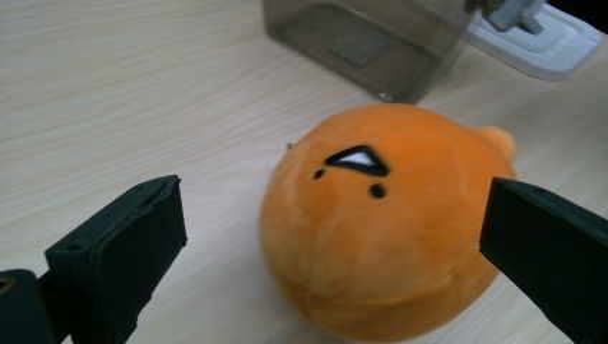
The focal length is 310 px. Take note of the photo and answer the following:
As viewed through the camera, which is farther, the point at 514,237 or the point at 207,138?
the point at 207,138

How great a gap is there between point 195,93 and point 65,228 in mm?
154

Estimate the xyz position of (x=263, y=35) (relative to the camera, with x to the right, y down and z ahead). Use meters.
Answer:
(-0.048, -0.160, 0.362)

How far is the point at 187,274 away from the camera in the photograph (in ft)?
0.66

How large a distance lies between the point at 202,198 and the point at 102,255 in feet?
0.59

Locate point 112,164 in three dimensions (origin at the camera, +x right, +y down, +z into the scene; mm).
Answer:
(-150, -6, 242)

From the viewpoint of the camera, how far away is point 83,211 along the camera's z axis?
21.7 centimetres

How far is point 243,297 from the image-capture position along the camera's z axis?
0.642ft

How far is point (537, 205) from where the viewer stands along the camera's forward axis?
7.2 cm

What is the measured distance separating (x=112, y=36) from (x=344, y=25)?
26.6 centimetres

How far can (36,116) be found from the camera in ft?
0.86

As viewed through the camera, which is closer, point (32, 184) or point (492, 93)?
point (32, 184)

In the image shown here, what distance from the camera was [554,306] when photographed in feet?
0.23

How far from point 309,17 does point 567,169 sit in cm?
32.4

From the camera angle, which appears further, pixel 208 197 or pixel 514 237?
pixel 208 197

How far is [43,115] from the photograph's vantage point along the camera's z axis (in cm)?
26.3

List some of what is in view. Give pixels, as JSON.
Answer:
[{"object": "plush", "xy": [387, 221]}]

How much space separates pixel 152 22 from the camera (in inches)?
13.99
